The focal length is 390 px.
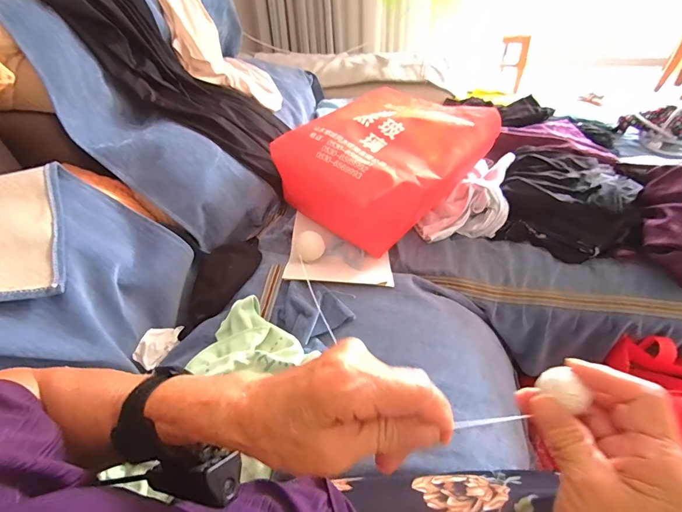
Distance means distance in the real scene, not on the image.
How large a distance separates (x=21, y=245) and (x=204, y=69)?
0.66 metres

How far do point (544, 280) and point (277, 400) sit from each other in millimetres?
644

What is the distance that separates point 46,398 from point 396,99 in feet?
2.82

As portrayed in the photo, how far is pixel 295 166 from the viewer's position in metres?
0.75

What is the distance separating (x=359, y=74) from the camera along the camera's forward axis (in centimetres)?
132.3

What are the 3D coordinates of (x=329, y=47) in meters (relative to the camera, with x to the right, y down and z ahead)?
(-0.053, -0.964, 1.806)

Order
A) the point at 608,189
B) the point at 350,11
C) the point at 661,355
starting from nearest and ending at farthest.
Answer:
the point at 661,355 < the point at 608,189 < the point at 350,11

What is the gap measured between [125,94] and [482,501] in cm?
90.2

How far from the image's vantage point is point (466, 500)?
416 millimetres

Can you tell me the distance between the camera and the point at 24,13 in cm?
65.8

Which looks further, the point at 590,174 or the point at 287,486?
the point at 590,174

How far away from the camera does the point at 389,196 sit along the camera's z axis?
66.3 cm

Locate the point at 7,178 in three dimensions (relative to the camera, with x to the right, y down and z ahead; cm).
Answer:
(-51.0, -11.9, 59.6)

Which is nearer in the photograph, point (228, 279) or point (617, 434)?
point (617, 434)

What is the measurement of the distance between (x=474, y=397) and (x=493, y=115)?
20.89 inches

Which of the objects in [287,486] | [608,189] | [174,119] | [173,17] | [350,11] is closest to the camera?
[287,486]

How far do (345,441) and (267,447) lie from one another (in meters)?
0.04

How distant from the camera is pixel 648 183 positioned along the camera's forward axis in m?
0.76

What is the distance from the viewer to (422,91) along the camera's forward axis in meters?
1.31

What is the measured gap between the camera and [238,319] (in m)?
0.61

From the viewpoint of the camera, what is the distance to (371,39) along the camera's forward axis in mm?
1730

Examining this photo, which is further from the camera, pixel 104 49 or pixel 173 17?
pixel 173 17

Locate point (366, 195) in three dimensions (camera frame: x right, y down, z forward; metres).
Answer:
(0.044, -0.103, 0.660)
